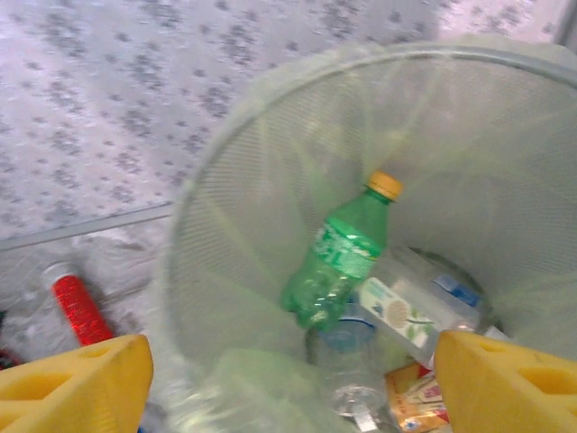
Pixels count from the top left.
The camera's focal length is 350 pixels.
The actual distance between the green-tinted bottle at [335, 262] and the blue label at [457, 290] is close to 13.3 cm.
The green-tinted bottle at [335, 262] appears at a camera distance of 31.9 cm.
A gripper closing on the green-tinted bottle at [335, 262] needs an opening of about 5.8 cm.
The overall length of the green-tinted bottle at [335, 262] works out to 16.4 cm.
